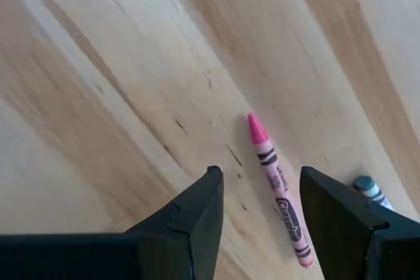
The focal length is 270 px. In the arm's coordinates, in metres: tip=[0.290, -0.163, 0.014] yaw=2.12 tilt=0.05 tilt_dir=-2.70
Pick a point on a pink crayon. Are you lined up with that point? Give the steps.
Pink crayon: at (279, 192)
Going straight down, the gripper lands at: (261, 156)
Gap right in the picture ~ 0.010 m
Gap up in the picture ~ -0.020 m
Picture right, in the arm's axes = (cos(yaw), sin(yaw)) = (cos(2.12), sin(2.12)) = (-0.522, 0.853)
Picture up, in the arm's axes = (-sin(yaw), cos(yaw)) = (-0.853, -0.522)
Move = gap right * picture right + gap up * picture up = 0.010 * (-0.522, 0.853) + (-0.020) * (-0.853, -0.522) = (0.012, 0.019) m
Goal = tip + move = (0.290, -0.163) + (0.012, 0.019) = (0.302, -0.144) m
Length of the move = sqrt(0.012**2 + 0.019**2) = 0.022 m
Lined up (within 0.02 m)? 0.022 >= 0.02, so no
